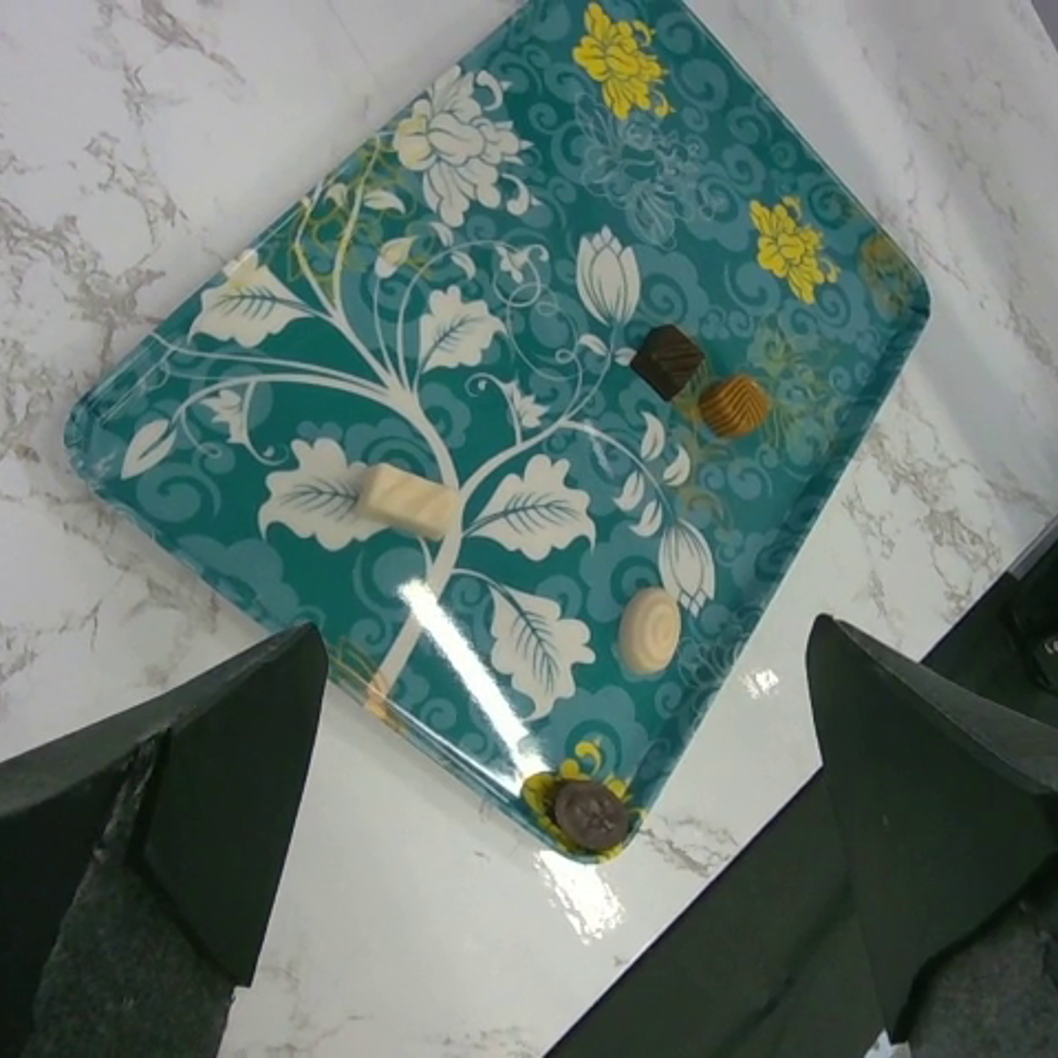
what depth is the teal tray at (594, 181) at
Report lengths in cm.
around 41.5 cm
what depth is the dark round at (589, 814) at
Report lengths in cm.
around 34.0 cm
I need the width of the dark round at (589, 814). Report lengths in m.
around 0.034 m
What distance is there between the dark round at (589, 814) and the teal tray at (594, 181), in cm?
around 29.0 cm
